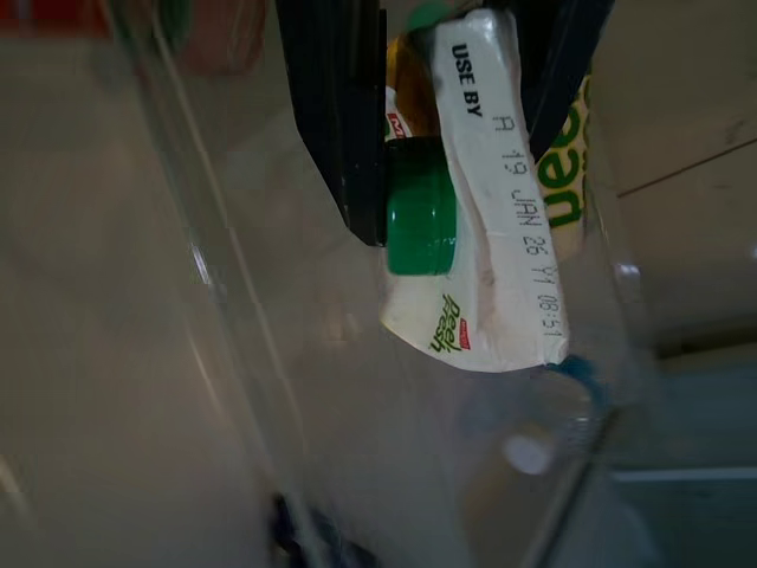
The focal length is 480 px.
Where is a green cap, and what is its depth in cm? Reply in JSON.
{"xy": [421, 224], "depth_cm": 8.7}
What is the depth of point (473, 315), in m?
0.097
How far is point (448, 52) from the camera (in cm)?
6.9
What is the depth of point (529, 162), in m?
0.072
